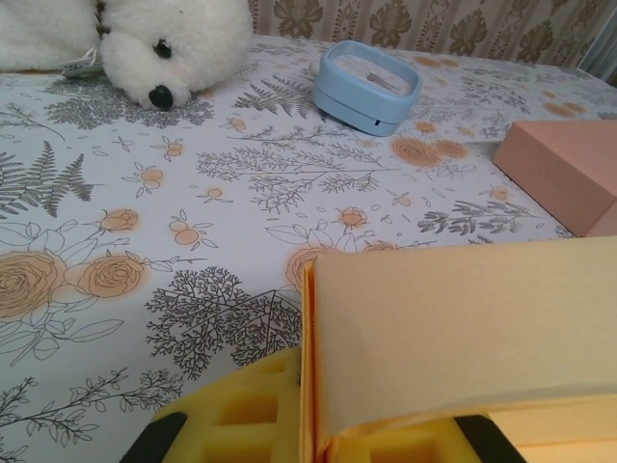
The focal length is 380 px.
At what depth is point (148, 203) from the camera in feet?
0.73

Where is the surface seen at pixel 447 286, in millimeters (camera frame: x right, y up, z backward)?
(25, -10, -69)

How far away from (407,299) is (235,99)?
313 millimetres

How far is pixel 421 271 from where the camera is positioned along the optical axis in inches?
2.89

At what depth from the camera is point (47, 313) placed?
0.16 m

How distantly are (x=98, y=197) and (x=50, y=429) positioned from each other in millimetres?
130

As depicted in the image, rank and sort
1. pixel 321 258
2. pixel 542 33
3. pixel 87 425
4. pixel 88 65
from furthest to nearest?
1. pixel 542 33
2. pixel 88 65
3. pixel 87 425
4. pixel 321 258

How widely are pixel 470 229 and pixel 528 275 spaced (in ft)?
0.67

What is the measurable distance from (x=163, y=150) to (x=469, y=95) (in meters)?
0.37

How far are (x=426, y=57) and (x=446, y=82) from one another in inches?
3.52

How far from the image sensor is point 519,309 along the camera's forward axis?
0.06 metres

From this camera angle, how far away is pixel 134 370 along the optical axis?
15.3 cm

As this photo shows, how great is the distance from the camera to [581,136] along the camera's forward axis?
1.026ft

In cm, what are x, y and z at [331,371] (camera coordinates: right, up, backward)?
(0.3, -2.1, -5.7)

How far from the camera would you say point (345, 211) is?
252 millimetres

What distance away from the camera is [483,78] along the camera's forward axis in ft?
1.69

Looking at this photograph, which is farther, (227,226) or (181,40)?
(181,40)

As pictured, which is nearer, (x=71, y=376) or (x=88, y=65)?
(x=71, y=376)

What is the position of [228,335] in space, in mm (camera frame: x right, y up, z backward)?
(-38, -47, -172)

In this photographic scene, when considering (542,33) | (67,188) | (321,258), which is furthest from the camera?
(542,33)

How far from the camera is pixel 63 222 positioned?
0.660 feet

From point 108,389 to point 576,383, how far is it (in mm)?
155
